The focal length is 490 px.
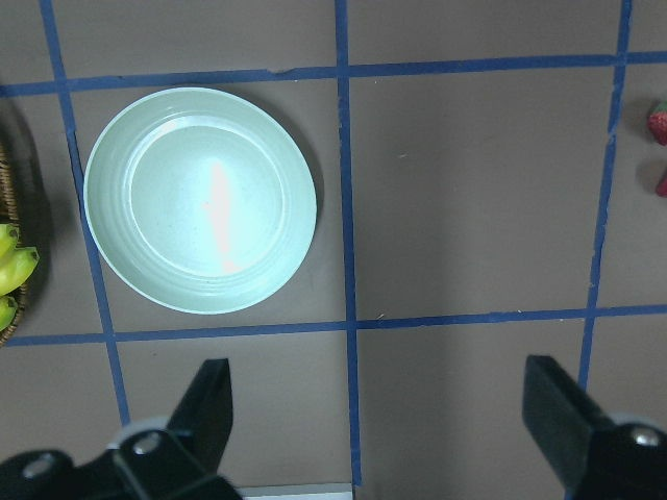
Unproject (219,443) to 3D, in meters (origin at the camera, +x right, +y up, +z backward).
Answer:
(-0.033, -0.052, -0.130)

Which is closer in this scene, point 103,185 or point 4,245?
point 4,245

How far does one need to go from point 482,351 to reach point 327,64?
313mm

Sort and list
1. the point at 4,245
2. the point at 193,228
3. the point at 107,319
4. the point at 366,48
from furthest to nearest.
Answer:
1. the point at 107,319
2. the point at 193,228
3. the point at 366,48
4. the point at 4,245

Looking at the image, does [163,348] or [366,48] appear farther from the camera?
[163,348]

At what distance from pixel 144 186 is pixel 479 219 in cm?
30.4

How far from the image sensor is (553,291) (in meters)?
0.476

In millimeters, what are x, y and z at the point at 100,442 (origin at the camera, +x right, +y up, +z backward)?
(-254, -204, -512)

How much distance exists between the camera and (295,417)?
0.509 meters

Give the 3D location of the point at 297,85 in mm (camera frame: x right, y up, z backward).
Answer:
(-38, 139, -415)

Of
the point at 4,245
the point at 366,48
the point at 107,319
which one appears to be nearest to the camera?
the point at 4,245

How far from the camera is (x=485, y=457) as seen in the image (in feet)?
1.740

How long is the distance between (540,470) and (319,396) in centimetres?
26.2

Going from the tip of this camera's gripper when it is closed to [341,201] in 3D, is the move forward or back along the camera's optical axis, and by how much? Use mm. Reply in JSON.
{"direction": "forward", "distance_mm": 285}

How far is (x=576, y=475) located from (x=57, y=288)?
0.478m

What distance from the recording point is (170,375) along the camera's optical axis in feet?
1.610

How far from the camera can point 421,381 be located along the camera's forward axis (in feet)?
1.643

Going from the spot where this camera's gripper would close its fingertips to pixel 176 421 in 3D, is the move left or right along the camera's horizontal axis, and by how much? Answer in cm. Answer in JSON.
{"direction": "left", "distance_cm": 4.9}

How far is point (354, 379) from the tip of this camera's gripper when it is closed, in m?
0.352

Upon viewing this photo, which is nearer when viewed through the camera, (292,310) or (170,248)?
(170,248)

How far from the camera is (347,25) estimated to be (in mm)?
402

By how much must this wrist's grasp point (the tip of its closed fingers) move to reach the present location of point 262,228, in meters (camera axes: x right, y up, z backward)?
(-0.084, 0.057, -0.283)

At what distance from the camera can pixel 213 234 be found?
0.443 m

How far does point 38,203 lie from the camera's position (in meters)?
0.437

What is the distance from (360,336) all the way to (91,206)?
27.2 cm

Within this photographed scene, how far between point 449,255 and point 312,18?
0.792 feet

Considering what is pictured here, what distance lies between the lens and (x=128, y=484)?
88 mm
